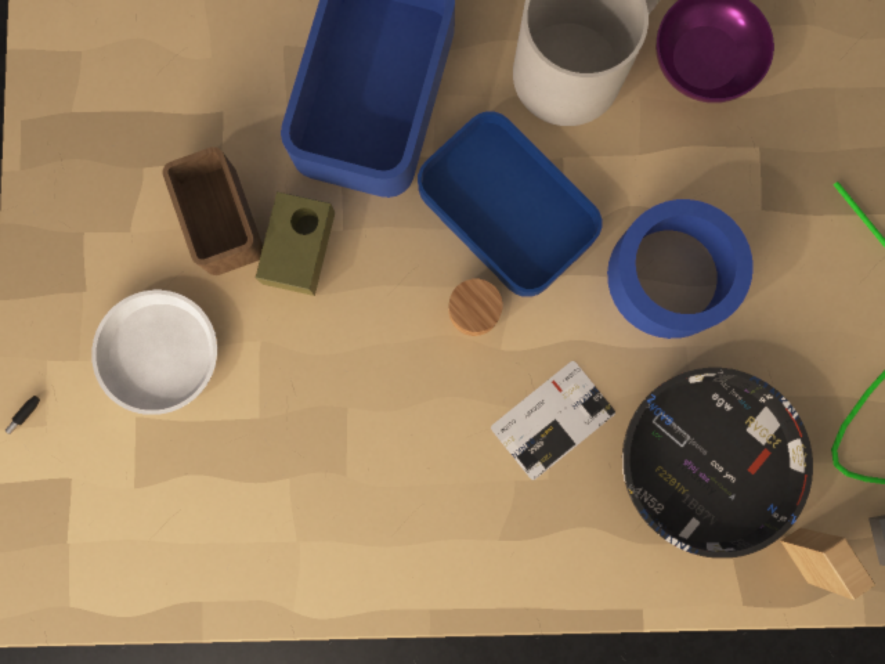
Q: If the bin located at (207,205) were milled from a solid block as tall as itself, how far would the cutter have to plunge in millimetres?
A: 38
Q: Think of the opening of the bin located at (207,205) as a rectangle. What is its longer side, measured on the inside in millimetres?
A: 78
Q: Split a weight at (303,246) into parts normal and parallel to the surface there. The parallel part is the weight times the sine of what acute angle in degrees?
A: 0
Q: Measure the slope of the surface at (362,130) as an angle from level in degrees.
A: 0
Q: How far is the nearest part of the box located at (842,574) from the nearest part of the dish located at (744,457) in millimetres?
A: 10
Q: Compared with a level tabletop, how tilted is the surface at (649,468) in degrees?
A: 0
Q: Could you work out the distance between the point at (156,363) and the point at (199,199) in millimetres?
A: 136
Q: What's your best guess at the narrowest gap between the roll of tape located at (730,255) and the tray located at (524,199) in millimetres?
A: 16
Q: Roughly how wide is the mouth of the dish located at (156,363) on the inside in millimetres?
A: 91
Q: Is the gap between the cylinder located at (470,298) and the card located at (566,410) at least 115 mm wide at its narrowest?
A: No
